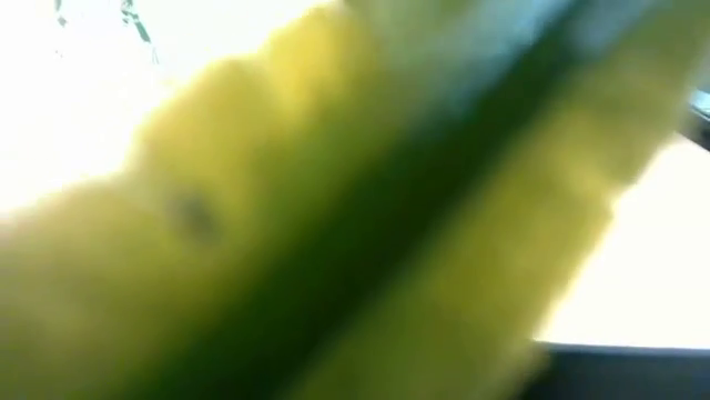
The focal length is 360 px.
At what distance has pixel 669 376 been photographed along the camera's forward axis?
0.118 feet

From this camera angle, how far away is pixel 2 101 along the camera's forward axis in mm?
171

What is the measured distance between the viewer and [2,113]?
0.166m
